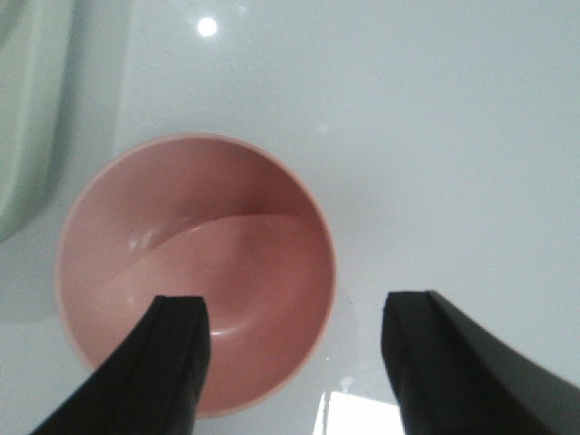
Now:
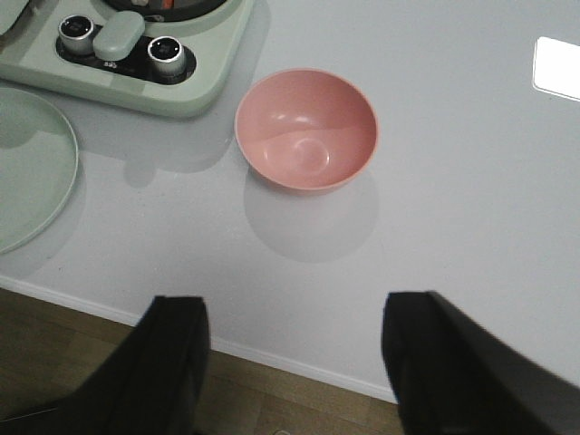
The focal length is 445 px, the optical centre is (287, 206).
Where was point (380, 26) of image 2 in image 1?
out of view
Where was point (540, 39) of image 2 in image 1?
out of view
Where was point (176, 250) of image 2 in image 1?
out of view
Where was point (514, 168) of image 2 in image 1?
out of view
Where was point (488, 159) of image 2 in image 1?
[547, 229]
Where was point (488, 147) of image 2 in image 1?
[547, 202]
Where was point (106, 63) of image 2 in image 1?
out of view
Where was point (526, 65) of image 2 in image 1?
out of view
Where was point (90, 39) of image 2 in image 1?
out of view
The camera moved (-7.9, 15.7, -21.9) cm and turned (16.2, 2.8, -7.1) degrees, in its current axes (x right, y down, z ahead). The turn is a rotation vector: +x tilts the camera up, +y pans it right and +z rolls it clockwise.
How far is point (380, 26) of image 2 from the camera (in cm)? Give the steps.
Match in image 1: out of view, so can't triangulate
Depth by eye ≈ 54.8 cm
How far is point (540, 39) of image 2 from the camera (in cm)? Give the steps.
Match in image 1: out of view, so can't triangulate
Depth by eye ≈ 55.6 cm
